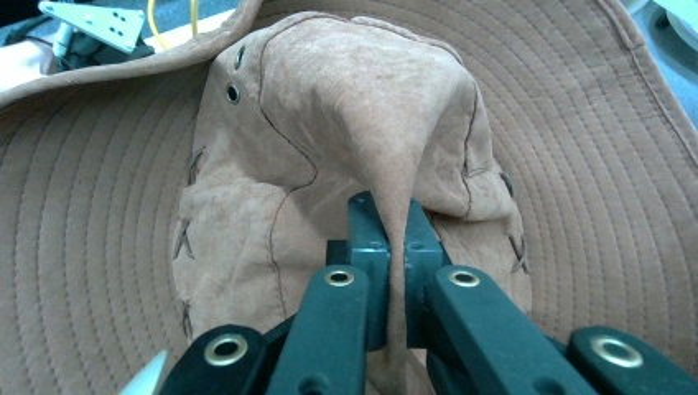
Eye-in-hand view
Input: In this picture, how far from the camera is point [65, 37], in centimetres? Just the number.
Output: 35.0
